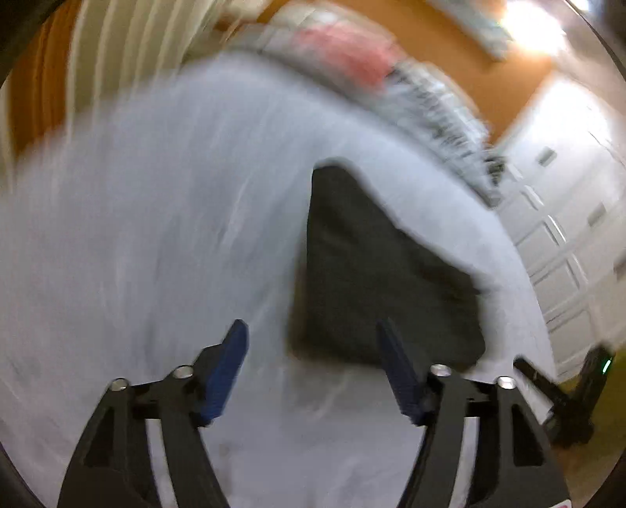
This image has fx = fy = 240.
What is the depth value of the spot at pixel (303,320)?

Its depth is about 0.244 metres.

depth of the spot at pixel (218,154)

I'd estimate 0.347 metres.

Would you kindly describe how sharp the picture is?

The picture is rather blurry, with the bed and background looking smeared as if by motion.

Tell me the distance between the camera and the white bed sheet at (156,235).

Close to 0.212 metres.

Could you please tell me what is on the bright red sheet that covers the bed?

The sheet covering the bed is actually a pale whitish grey rather than bright red, and a dark piece of cloth is lying on it.

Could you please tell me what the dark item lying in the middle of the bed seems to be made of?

Soft fabric

